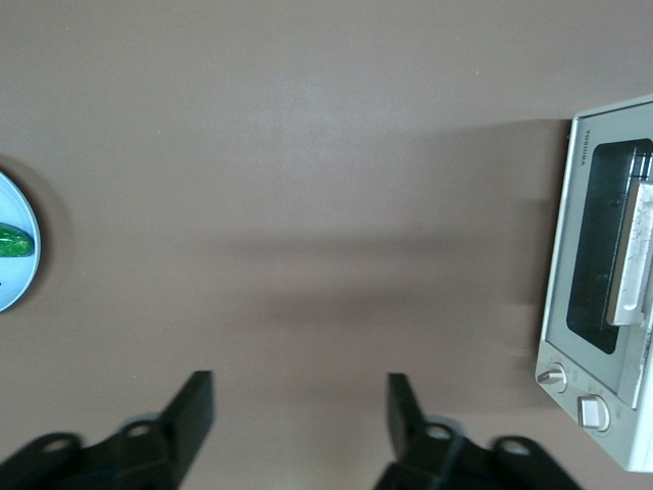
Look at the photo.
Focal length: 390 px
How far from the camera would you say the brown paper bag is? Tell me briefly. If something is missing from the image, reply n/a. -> n/a
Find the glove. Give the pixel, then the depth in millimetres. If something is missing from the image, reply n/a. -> n/a
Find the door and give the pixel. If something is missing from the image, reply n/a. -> (601,259)
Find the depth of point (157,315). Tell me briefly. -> I'd say 556 mm.
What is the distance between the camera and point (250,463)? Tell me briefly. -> Approximately 601 mm.
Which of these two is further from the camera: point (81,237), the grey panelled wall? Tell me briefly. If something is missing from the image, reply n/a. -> n/a
